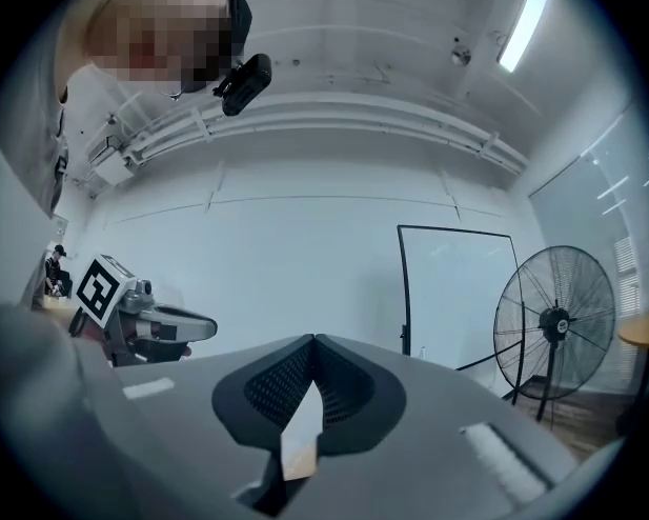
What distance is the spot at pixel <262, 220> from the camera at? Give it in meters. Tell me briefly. About 1.25 m from the camera.
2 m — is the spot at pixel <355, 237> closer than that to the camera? yes
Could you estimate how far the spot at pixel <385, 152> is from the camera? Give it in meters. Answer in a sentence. That's 1.53 m.
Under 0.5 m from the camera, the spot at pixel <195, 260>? no
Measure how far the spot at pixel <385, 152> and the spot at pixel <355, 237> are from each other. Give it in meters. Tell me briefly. Straight line: 1.17 m.
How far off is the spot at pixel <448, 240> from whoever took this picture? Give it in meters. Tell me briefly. About 0.88 m.
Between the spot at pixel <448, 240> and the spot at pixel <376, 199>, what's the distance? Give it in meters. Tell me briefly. Around 0.69 m.
